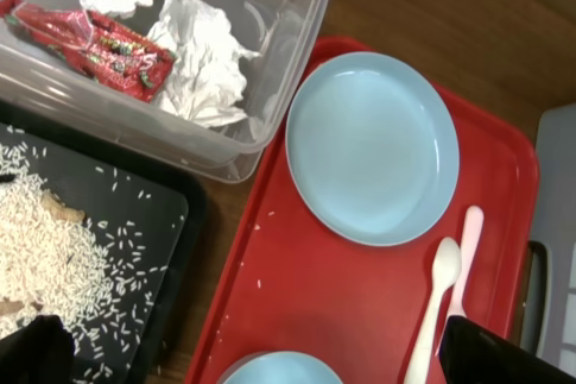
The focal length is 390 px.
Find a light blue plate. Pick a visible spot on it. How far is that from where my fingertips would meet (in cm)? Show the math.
Where the fingertips would meet: at (253, 336), depth ≈ 9.5 cm
Light blue plate: at (371, 138), depth ≈ 38.1 cm
Forward = object depth - fingertip depth = 38.1 - 9.5 = 28.6 cm
Right of the fingertips ≈ 11.3 cm
Down from the fingertips ≈ -9.4 cm
Distance = √(forward² + right² + down²) = √(28.6² + 11.3² + (-9.4)²) = 32.2 cm
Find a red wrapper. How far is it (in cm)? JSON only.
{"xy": [109, 54], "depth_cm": 30.2}
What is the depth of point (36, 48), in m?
0.293
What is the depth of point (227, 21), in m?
0.339
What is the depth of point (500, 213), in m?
0.418
